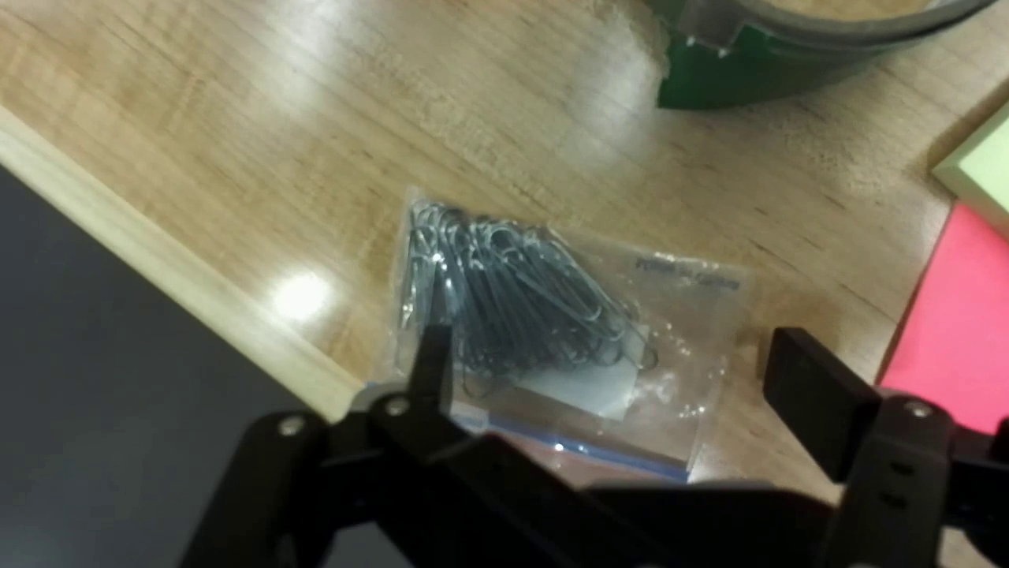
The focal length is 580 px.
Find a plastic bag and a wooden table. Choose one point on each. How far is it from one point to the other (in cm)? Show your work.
Plastic bag: at (674, 338), depth: about 17.3 cm
Wooden table: at (260, 142), depth: about 19.2 cm
Difference in the image plane: about 14.6 cm
Depth difference = 19.2 - 17.3 = 1.9 cm
Distance = sqrt(difference in the image plane^2 + depth difference^2) = sqrt(14.6^2 + 1.9^2) = 14.7 cm
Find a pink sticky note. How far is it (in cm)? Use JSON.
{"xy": [962, 315], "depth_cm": 15.5}
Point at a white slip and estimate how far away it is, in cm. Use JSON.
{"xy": [587, 390], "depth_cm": 18.0}
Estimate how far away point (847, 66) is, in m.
0.126
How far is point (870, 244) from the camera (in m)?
0.158
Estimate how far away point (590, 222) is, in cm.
17.3
